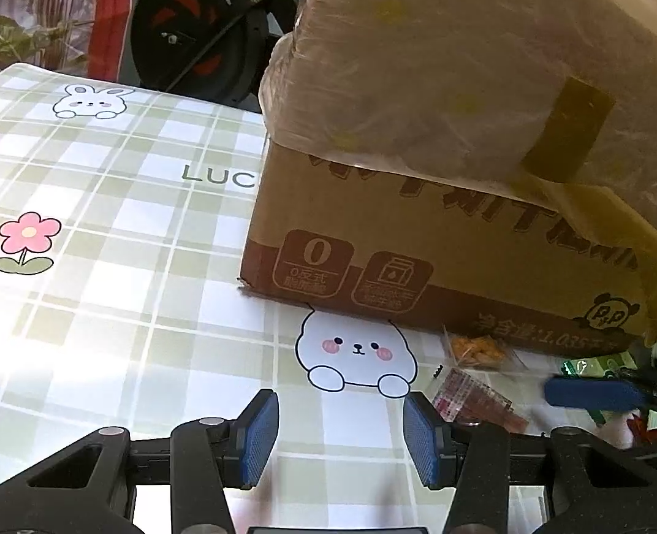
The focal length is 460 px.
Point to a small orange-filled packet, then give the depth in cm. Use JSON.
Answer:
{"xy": [477, 352], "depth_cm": 24.8}

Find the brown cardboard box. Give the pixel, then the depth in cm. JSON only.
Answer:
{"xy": [410, 259], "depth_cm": 21.7}

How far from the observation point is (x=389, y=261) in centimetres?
21.8

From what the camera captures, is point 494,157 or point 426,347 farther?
point 426,347

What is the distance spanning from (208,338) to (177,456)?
13.4 cm

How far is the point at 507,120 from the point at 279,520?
0.582 ft

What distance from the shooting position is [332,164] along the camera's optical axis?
18.2 centimetres

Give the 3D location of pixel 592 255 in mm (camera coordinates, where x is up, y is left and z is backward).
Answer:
(8, -139, -213)

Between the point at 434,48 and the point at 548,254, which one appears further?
the point at 548,254

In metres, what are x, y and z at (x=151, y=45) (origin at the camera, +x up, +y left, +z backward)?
(0.590, 0.466, -1.044)

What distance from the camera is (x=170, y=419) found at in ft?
0.579

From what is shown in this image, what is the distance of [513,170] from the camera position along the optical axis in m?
0.174

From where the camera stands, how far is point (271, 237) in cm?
20.9

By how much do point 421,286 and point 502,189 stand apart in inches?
2.75

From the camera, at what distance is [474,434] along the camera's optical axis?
0.093 m

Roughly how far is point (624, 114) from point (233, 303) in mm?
204

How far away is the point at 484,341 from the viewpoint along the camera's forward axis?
0.250 meters

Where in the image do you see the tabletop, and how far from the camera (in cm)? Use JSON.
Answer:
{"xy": [73, 308], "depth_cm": 19.9}

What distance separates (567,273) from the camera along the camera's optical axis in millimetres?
222

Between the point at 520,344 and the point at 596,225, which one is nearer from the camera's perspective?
the point at 596,225
